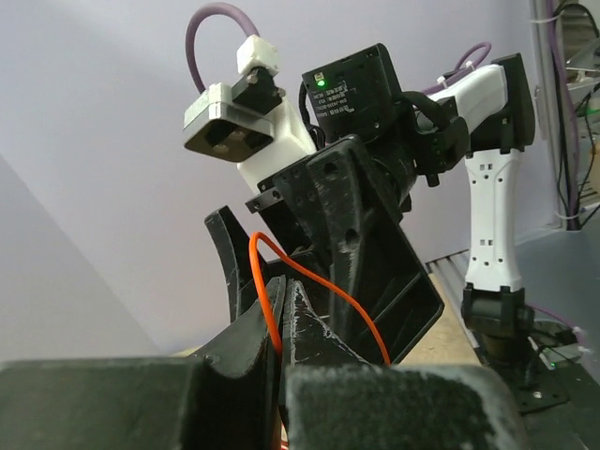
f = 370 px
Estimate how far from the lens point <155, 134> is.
732 mm

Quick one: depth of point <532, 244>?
763 mm

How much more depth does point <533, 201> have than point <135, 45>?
109 mm

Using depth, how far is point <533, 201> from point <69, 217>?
1018 mm

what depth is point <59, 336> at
728 mm

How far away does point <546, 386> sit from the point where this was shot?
510 mm

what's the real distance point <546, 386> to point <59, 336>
864 mm

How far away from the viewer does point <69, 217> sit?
819 mm

